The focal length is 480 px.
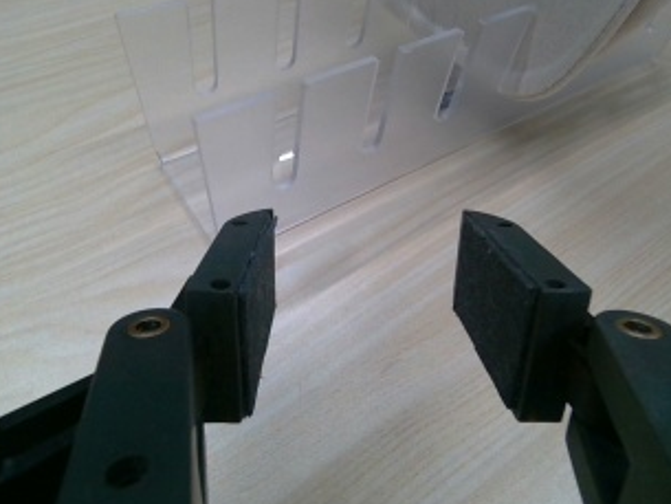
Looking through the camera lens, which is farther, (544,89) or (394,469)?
(544,89)

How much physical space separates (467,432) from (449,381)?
0.017 metres

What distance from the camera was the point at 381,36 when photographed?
0.784 ft

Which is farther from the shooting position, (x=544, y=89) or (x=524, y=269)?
(x=544, y=89)

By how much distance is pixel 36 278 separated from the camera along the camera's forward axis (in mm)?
172

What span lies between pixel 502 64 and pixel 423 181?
0.191ft

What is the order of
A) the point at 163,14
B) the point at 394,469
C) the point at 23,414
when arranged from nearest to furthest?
the point at 23,414
the point at 394,469
the point at 163,14

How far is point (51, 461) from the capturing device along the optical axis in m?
0.063

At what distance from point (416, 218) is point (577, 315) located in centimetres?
12.8

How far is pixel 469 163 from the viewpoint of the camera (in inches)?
8.92

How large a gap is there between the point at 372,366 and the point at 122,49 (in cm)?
22.6

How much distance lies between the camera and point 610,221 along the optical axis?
211 millimetres

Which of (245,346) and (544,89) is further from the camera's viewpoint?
(544,89)

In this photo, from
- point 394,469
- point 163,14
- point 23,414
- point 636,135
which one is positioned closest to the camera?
point 23,414

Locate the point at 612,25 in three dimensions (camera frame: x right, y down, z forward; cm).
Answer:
(8.4, -6.8, 14.2)

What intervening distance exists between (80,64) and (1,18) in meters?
0.072

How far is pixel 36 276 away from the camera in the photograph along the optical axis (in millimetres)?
173

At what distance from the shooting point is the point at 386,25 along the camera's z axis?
0.238m

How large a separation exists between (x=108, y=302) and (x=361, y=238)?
0.098m

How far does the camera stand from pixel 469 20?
217mm

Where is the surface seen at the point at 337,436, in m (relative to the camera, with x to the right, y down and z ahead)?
(0.001, 0.057, 0.147)

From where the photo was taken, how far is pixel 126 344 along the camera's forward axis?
0.229 ft

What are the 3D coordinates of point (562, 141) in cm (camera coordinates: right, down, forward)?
(11.6, -5.6, 24.2)
